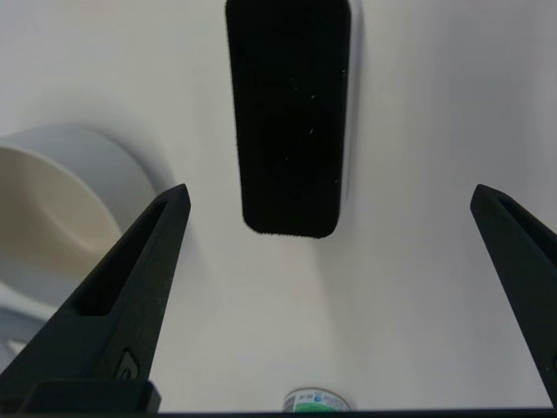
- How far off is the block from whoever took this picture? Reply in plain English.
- It's roughly 8.4 inches from the lens.
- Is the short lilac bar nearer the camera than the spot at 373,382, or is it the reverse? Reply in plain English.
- No short lilac bar in view, so I can't say.
